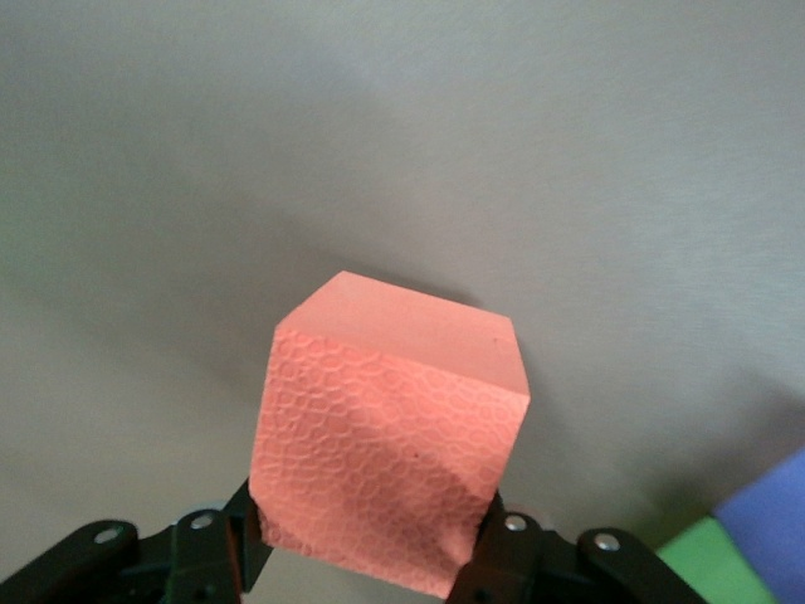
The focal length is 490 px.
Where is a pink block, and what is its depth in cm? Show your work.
Position in the image: (395, 397)
Edges: (264, 392), (503, 467)
Apparent size = √((503 - 264)² + (467 - 392)²) = 250 px
Actual size ≈ 5.6 cm
Depth = focal length · actual size / apparent size = 490 · 5.6 / 250 = 11.0 cm
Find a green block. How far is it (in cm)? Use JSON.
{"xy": [702, 554], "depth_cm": 17.6}
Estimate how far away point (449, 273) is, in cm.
18.1
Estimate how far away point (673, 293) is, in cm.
17.0
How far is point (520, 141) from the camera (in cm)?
16.6
